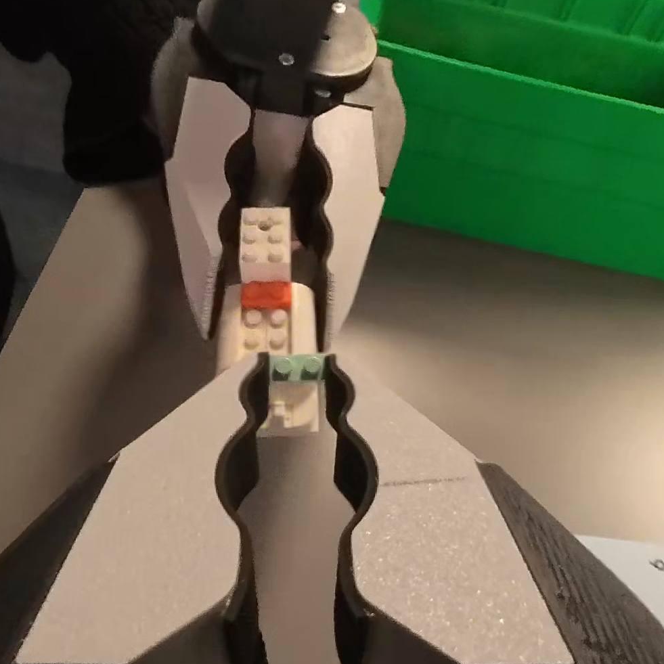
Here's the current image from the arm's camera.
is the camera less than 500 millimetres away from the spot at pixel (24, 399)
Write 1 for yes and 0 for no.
1

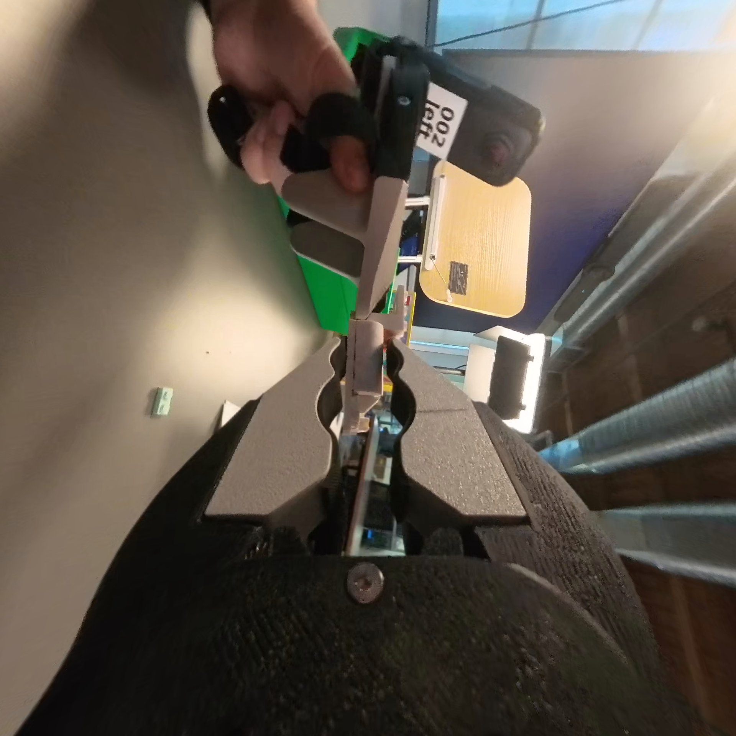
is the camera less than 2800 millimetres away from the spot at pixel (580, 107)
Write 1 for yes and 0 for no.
1

